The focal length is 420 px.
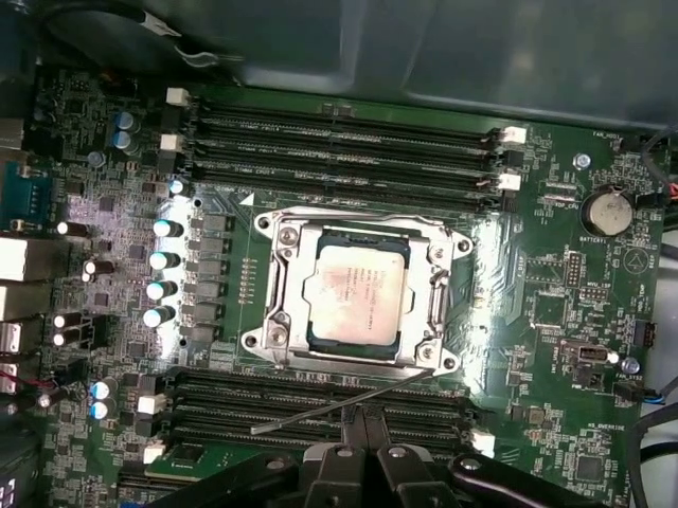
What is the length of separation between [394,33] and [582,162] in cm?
11.6

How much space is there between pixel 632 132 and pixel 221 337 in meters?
0.220

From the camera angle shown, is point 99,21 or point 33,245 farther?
point 33,245

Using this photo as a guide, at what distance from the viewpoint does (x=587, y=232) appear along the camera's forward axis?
0.661ft

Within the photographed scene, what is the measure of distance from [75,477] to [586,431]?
249 mm

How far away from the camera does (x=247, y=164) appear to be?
0.647ft

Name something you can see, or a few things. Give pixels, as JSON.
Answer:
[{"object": "thin lever rod", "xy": [360, 399]}]

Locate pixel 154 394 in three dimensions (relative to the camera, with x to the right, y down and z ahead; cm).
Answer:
(-8.1, 5.9, 18.3)

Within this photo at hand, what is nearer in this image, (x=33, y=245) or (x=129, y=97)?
(x=33, y=245)

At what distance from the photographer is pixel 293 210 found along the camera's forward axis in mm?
198

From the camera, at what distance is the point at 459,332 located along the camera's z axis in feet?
0.659

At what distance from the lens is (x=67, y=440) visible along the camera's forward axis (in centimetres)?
20.0

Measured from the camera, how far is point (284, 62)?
18.0cm

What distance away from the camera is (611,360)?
0.623 ft

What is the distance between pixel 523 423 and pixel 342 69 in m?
0.185

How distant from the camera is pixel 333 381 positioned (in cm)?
19.9

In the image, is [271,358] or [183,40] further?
[271,358]

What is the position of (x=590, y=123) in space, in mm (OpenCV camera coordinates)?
(120, -65, 198)
